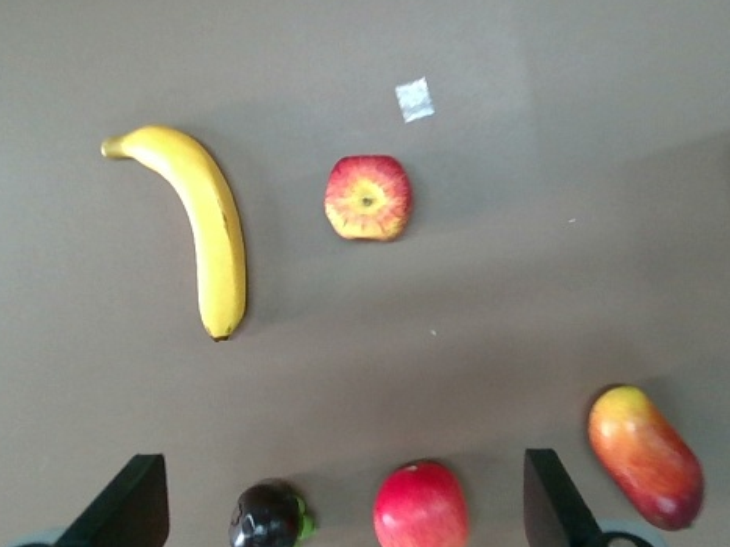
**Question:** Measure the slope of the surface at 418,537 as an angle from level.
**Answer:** ~6 degrees

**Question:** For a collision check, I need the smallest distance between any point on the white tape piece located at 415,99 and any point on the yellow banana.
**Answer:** ~5.9 inches

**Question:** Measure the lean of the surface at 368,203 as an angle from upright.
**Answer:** ~85 degrees

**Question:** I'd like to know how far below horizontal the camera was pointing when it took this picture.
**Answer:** ~78 degrees

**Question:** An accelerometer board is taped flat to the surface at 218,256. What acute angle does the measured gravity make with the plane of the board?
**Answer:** ~76 degrees

